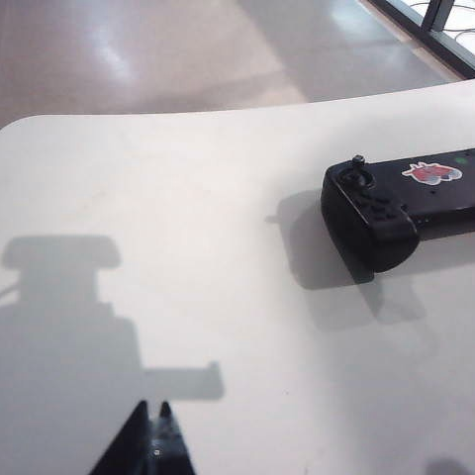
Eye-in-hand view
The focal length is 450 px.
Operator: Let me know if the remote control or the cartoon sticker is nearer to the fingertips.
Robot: the remote control
